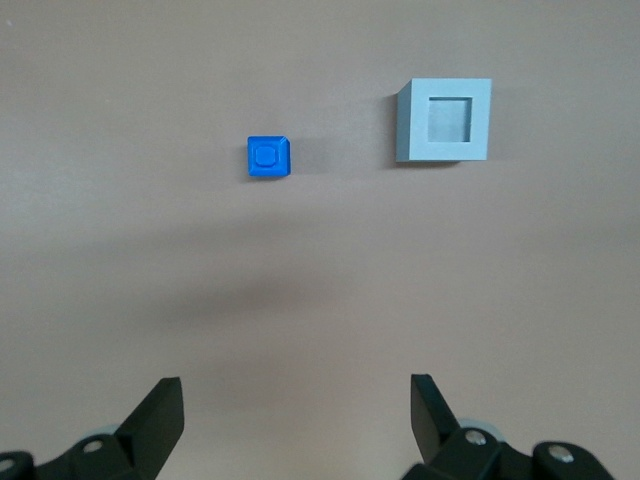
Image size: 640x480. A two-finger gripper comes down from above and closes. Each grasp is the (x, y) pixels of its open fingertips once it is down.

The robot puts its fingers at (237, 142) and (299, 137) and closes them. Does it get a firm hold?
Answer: Yes

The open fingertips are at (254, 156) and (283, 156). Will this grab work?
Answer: No

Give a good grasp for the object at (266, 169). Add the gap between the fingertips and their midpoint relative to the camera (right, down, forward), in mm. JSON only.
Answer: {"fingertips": [[241, 156], [295, 156]], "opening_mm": 66, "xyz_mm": [-68, -102, 470]}

